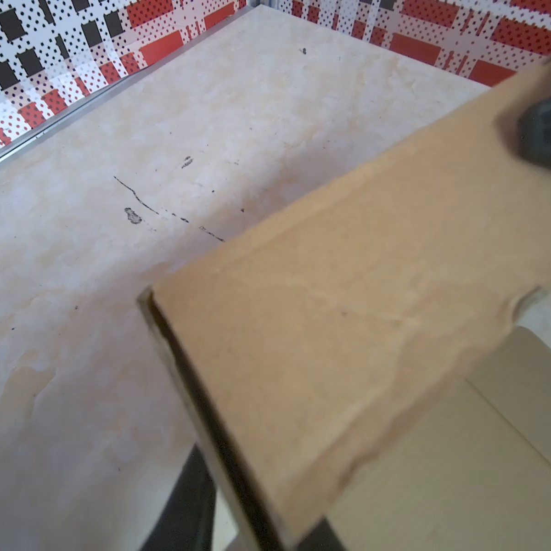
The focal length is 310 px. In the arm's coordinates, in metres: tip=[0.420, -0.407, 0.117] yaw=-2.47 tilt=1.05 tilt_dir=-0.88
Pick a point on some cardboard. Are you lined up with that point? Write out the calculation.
Cardboard: pixel (321, 328)
Spot straight below the gripper: (245, 471)
Offset right in the picture ~ 0.020 m
Offset up in the picture ~ 0.017 m
Picture right, in the arm's axes = (cos(yaw), sin(yaw)) = (cos(-2.47), sin(-2.47)) = (-0.783, -0.622)
Picture up, in the arm's axes = (-sin(yaw), cos(yaw)) = (0.622, -0.783)
Move = offset right * picture right + offset up * picture up = 0.020 * (-0.783, -0.622) + 0.017 * (0.622, -0.783) = (-0.005, -0.026) m
Target = tip + move = (0.420, -0.407) + (-0.005, -0.026) = (0.415, -0.433) m
Distance to move = sqrt((-0.005)**2 + (-0.026)**2) = 0.026 m
Lined up (within 0.02 m)? 0.026 >= 0.02, so no
